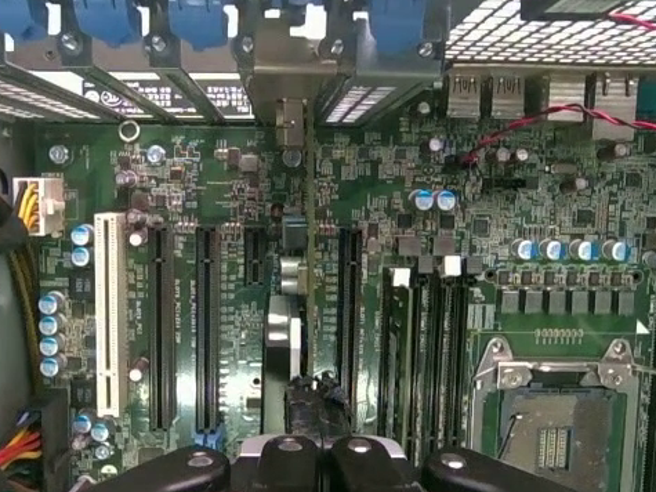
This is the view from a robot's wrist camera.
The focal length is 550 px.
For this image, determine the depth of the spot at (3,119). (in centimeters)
20.3
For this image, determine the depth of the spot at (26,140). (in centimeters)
22.1
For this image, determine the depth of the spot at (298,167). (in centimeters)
23.4
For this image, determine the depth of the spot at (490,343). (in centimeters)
24.9
